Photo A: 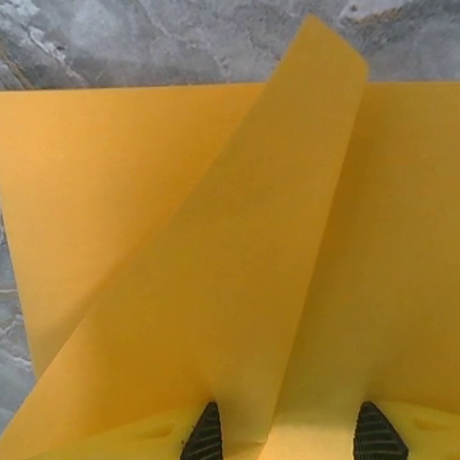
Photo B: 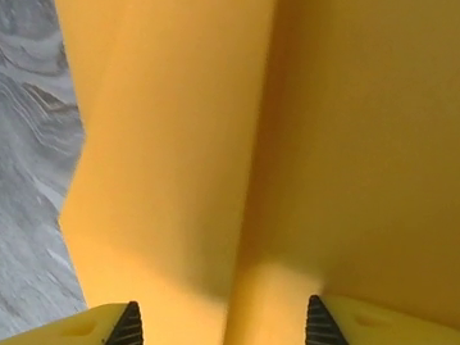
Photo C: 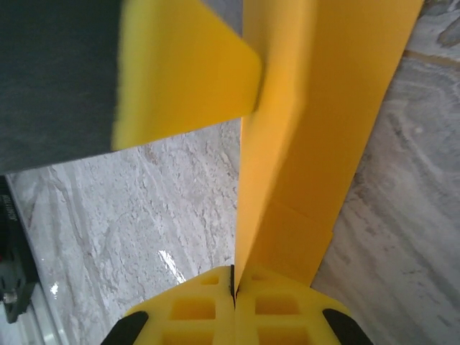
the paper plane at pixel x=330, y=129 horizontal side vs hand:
Right
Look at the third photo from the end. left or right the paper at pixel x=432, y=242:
Right
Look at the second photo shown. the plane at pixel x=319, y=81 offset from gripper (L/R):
Right: 1.5 centimetres
